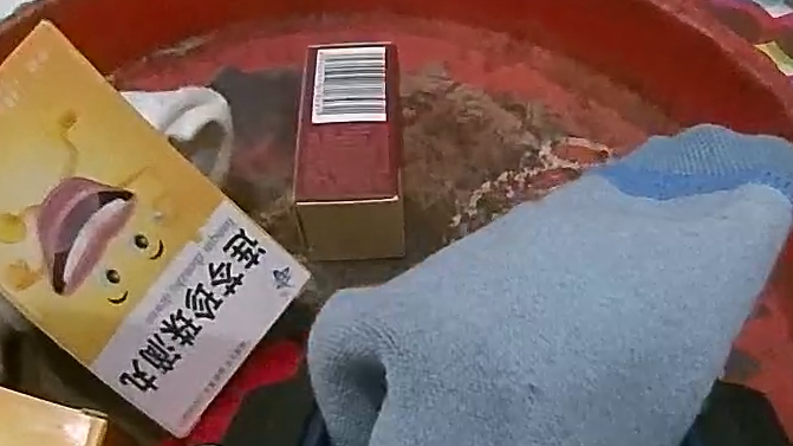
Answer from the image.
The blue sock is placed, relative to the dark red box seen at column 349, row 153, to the right in this shot.
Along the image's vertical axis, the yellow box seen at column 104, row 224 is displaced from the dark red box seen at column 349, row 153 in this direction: down.
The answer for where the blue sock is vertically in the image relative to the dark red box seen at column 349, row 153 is down.
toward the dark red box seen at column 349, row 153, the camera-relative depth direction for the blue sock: farther
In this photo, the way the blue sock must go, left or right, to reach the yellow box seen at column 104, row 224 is left.
